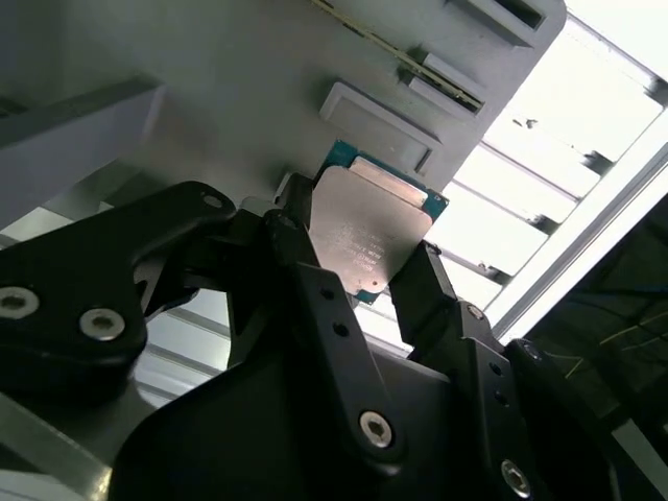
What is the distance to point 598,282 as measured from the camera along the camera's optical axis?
1163 mm

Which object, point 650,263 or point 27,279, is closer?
point 27,279

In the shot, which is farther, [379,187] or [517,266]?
[517,266]

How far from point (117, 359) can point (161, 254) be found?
1.28 inches

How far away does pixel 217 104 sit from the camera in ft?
0.64

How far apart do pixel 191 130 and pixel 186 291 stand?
0.411ft

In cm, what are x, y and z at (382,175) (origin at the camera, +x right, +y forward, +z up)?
(1.6, 13.6, 2.4)

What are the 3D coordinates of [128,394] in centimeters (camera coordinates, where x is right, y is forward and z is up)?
(-3.1, 6.3, -2.2)

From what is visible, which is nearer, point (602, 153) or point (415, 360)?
point (415, 360)

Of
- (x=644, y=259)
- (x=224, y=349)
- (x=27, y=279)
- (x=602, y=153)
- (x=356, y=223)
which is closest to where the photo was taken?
(x=27, y=279)

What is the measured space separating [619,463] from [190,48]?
20.5cm

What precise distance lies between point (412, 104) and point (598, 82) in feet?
0.29

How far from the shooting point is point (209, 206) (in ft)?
0.34

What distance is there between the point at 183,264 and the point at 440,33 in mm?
149

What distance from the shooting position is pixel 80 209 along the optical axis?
0.22 m

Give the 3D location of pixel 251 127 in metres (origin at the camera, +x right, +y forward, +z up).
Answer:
(-0.039, 0.199, 0.058)

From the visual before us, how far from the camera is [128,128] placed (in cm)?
17.7

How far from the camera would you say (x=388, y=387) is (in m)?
0.08

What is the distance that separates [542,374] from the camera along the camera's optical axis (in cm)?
10.2

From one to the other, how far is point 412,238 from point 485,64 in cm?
9.5

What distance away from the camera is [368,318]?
10.37 inches

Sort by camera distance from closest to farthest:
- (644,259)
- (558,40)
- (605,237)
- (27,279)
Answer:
1. (27,279)
2. (558,40)
3. (605,237)
4. (644,259)

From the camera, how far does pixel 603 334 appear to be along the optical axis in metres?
1.28
